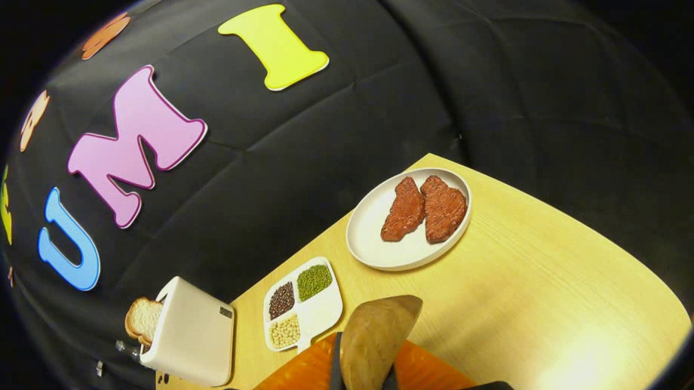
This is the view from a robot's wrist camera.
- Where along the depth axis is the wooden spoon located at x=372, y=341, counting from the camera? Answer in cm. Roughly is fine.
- 9 centimetres.
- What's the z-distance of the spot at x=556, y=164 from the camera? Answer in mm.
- 524 millimetres.
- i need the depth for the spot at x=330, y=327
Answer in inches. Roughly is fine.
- 11 inches.
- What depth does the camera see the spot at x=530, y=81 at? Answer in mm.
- 426 millimetres.
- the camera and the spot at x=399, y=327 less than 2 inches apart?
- No.
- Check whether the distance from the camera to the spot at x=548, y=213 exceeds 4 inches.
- Yes.
